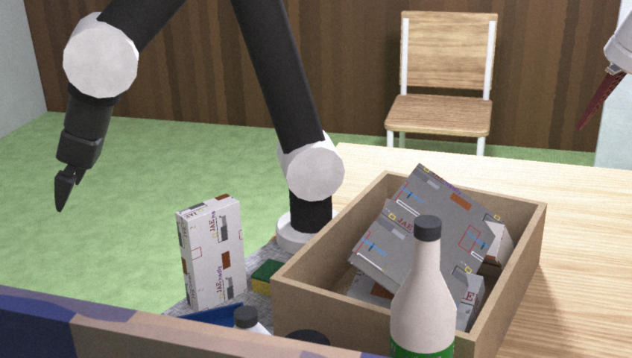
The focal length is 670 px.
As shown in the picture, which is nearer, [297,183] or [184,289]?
[297,183]

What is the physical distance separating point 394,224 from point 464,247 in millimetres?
111

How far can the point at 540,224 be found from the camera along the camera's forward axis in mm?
1116

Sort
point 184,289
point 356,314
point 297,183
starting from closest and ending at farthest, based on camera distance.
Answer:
point 356,314 → point 297,183 → point 184,289

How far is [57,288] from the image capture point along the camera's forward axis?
8.679 ft

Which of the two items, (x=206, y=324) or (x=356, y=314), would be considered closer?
(x=206, y=324)

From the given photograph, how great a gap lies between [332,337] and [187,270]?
26.8cm

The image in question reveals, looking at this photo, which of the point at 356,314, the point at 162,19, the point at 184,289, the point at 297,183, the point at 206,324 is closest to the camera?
the point at 206,324

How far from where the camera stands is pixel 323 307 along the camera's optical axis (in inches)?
36.73

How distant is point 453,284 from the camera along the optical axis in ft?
3.059

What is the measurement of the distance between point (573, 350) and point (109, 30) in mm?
813

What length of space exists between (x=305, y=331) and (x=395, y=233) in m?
0.197

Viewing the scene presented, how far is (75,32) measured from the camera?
96.8cm

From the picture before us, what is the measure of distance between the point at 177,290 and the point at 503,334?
5.945ft

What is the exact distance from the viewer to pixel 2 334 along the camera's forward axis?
0.396 m

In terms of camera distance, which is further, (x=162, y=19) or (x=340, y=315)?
(x=162, y=19)

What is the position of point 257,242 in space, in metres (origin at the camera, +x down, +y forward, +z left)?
(0.272, 2.914, 0.253)

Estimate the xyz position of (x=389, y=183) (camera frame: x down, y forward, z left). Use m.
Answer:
(0.008, 1.265, -0.138)

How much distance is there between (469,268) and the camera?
0.962 metres

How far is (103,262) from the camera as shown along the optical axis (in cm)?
280.0

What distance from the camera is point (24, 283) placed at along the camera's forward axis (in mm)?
2684

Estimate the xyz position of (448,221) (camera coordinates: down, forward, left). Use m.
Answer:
(0.063, 1.009, -0.198)
